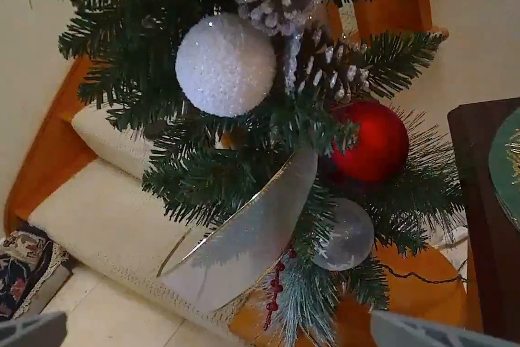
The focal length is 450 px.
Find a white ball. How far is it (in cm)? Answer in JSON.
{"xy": [224, 63], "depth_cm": 28.0}
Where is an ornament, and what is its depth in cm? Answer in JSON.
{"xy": [347, 247], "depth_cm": 46.4}
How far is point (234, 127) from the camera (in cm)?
40.4
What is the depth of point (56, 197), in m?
1.68
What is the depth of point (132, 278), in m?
1.28
